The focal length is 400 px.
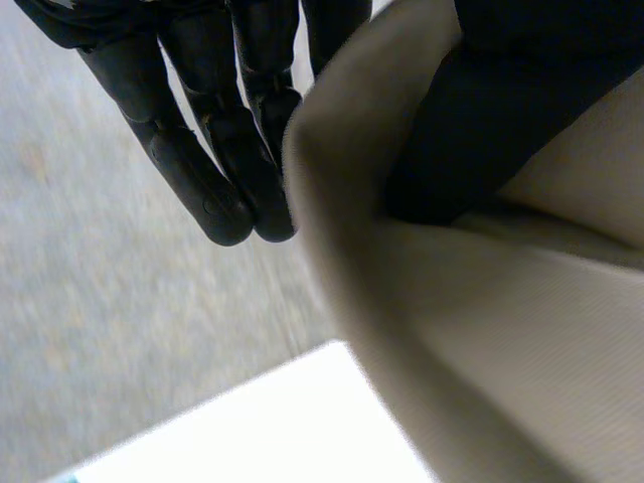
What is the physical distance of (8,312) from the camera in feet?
1.658

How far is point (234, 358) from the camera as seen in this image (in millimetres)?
623

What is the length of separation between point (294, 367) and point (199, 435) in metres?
0.176

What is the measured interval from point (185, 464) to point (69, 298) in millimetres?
270

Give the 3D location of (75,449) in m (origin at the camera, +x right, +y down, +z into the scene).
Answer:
(-0.338, 0.280, 0.536)

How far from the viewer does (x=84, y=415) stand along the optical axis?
53.9 centimetres

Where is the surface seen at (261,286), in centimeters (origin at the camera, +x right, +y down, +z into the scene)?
(-10.0, 6.7, 64.0)

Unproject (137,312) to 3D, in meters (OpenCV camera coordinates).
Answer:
(-0.267, 0.097, 0.566)

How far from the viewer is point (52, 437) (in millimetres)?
525

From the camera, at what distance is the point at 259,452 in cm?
44.0

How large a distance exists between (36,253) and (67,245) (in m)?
0.037

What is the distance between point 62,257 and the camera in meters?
0.528

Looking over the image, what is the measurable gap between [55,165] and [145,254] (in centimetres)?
16.2

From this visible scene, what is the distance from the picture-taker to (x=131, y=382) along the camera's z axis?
0.563m

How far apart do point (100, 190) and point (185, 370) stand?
0.288m

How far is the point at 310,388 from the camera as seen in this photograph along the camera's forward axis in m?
0.550

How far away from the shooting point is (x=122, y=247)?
0.557m

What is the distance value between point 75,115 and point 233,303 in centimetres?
34.4
